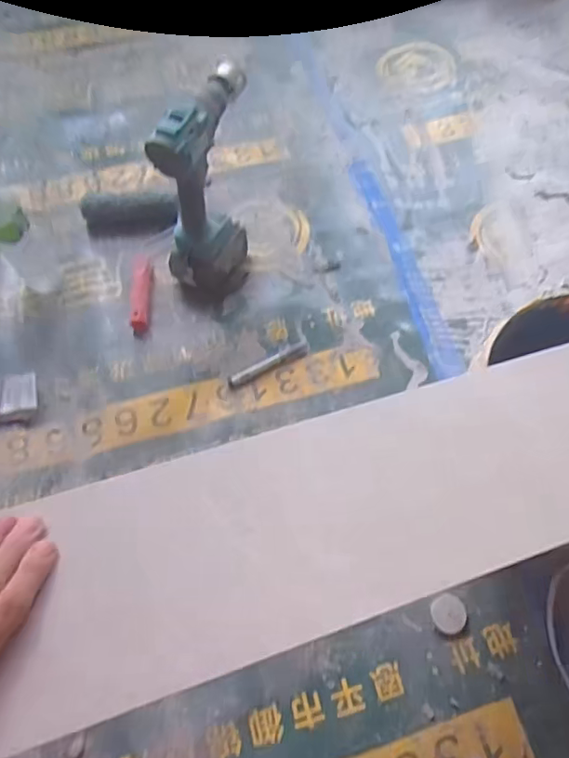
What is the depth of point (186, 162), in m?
0.728
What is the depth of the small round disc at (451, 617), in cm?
63.3
